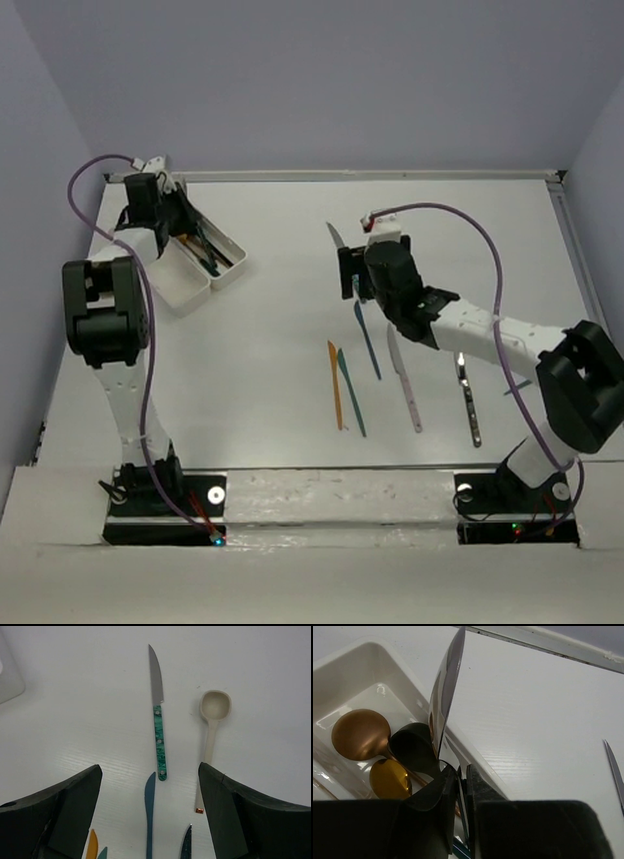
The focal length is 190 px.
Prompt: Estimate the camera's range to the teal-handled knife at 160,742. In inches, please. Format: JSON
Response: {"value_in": 11.2}

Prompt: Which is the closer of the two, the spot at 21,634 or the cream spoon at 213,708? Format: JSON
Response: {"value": "cream spoon at 213,708"}

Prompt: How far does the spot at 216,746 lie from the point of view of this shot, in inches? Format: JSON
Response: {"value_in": 11.3}

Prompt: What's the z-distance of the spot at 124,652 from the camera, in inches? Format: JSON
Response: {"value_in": 13.1}

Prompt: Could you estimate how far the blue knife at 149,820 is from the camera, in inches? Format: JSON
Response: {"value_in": 10.3}

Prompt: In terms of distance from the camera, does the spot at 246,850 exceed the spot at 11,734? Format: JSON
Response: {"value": false}

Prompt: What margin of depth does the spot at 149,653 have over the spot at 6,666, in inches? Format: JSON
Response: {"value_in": 2.4}

